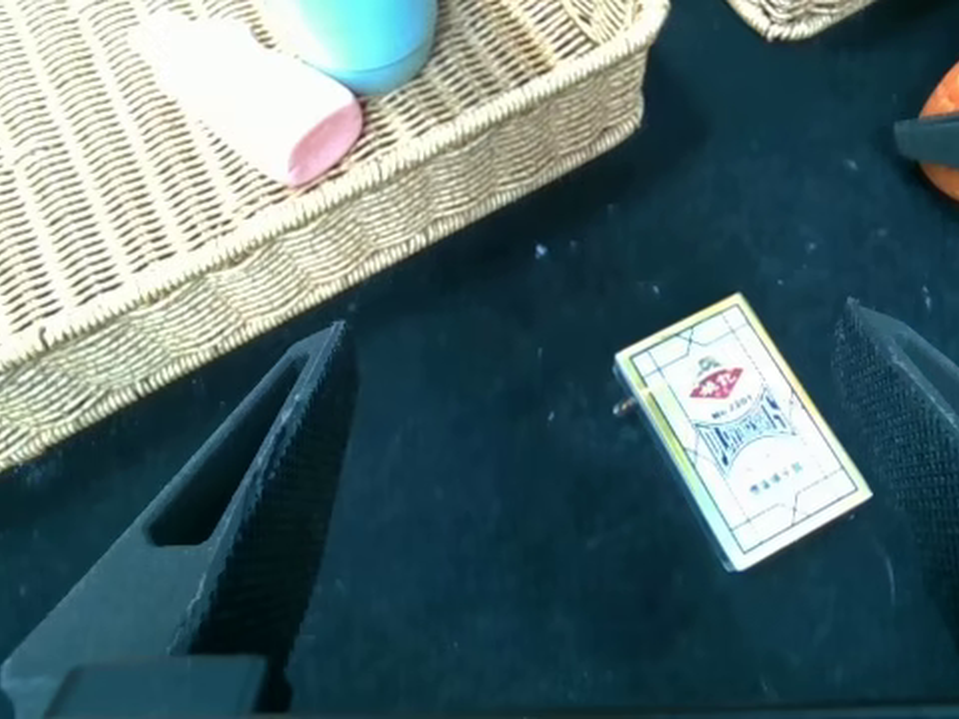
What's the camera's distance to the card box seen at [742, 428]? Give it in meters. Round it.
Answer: 0.26 meters
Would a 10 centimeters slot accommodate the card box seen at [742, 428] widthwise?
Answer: yep
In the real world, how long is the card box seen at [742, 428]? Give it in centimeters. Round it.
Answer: 10 centimeters
